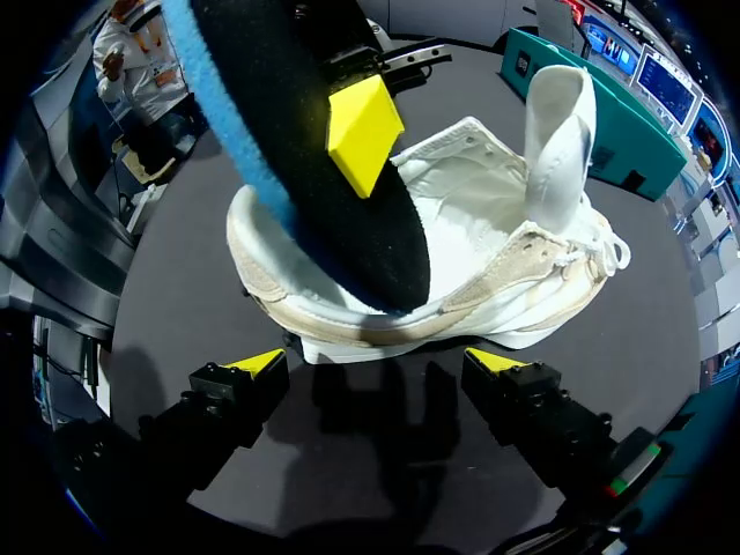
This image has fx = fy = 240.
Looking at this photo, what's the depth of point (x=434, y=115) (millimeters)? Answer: 292
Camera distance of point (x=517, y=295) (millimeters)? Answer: 96
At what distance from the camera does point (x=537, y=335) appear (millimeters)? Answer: 145
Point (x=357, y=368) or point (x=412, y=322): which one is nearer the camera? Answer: point (x=412, y=322)
